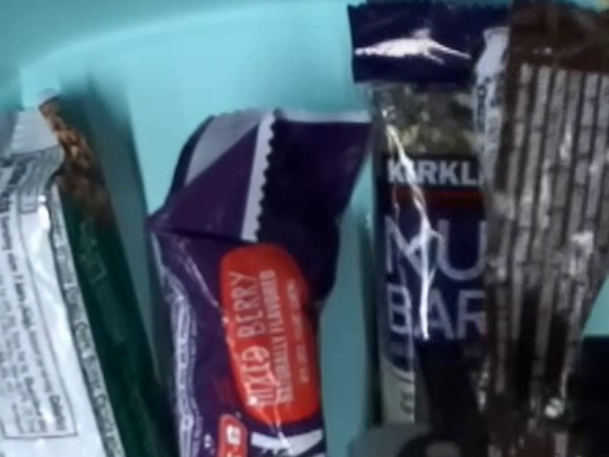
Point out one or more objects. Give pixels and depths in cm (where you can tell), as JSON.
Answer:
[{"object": "barcoded white-and-green wrapper", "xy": [33, 364], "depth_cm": 21.4}, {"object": "crinkled brown bar", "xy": [572, 171]}, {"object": "smooth turquoise tray", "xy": [229, 33], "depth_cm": 22.2}, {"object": "navy packet", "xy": [426, 225], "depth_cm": 19.6}]

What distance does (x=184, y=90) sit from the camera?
228 millimetres

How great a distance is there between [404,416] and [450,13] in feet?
0.266

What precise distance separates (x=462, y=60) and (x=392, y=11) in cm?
1.7

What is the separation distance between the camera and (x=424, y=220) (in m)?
0.196

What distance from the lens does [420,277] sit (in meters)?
0.197

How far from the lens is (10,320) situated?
8.35 inches

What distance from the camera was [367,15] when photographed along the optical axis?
0.660 feet

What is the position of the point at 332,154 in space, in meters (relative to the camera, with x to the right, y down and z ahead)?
(0.006, -0.015, 0.206)

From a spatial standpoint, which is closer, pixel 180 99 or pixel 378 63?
pixel 378 63

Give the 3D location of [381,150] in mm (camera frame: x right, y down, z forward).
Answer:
(15, -15, 203)

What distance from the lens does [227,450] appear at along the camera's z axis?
202 millimetres

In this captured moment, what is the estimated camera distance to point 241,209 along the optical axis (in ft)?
0.625

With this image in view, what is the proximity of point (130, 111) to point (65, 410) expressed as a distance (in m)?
0.068

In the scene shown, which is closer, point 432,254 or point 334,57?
point 432,254

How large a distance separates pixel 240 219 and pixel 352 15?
0.155 feet

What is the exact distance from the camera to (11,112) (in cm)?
22.7
